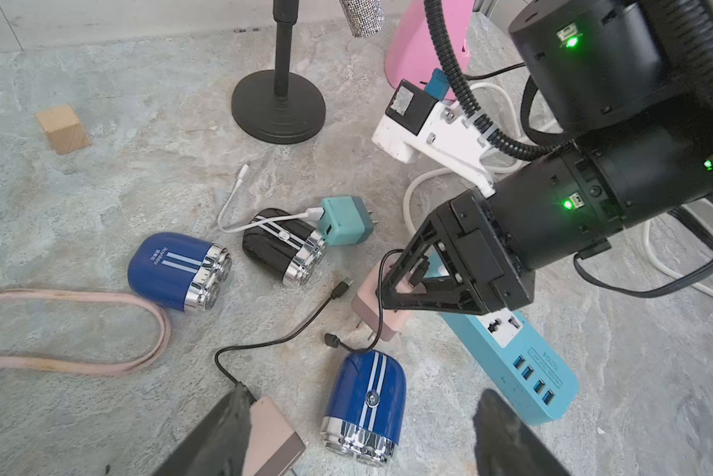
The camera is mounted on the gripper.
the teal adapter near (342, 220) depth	34 centimeters
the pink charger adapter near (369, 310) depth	31 centimeters
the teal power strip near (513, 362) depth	31 centimeters
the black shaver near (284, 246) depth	32 centimeters
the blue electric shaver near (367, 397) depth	26 centimeters
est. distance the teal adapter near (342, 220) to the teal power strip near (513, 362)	19 centimeters
